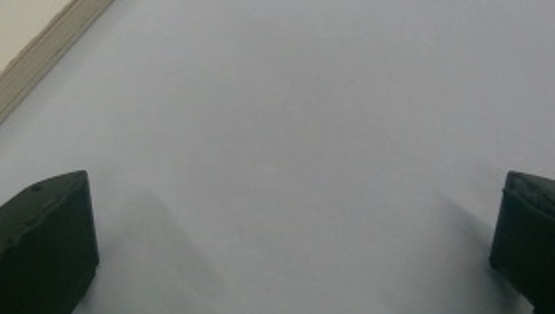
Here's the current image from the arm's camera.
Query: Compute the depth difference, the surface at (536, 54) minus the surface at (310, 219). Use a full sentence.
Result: Relative to the surface at (310, 219), the surface at (536, 54) is further back by 2.5 cm.
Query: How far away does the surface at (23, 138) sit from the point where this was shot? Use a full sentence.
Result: The camera's distance to the surface at (23, 138) comes out to 11.2 cm.
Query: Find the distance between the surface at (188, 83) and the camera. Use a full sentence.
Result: The camera's distance to the surface at (188, 83) comes out to 12.3 cm.
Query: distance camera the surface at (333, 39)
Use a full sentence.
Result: The surface at (333, 39) lies at roughly 13.3 cm from the camera.
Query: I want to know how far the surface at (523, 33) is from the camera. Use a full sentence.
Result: The distance between the lens and the surface at (523, 33) is 13.4 cm.
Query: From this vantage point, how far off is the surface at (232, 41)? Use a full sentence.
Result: Measured from the camera, the surface at (232, 41) is 13.1 cm away.
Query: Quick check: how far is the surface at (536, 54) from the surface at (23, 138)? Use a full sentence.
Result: In the real scene, the surface at (536, 54) and the surface at (23, 138) are separated by 15.3 cm, point to point.
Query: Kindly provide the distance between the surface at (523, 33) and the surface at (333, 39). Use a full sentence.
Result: A string stretched from the surface at (523, 33) to the surface at (333, 39) would measure 5.9 cm.
